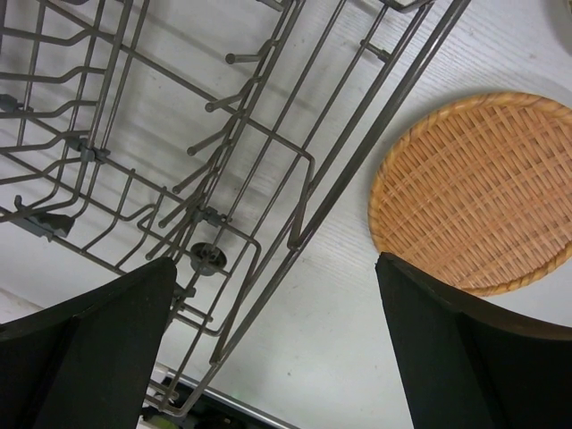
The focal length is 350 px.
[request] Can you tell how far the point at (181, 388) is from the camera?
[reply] Maybe 0.472 m.
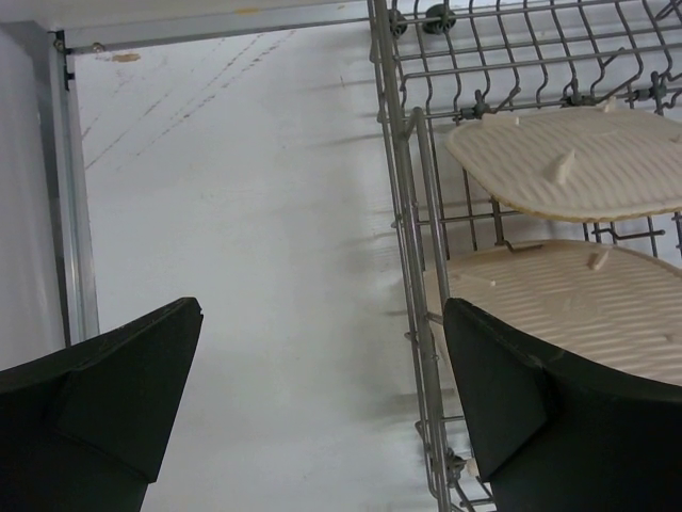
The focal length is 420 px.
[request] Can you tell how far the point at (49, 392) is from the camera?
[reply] Maybe 0.070 m.
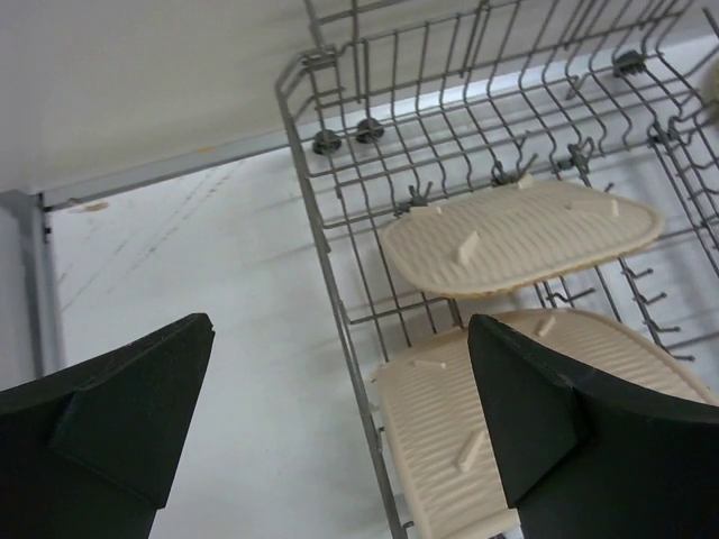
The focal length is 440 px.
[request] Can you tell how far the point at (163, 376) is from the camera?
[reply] Maybe 0.110 m.
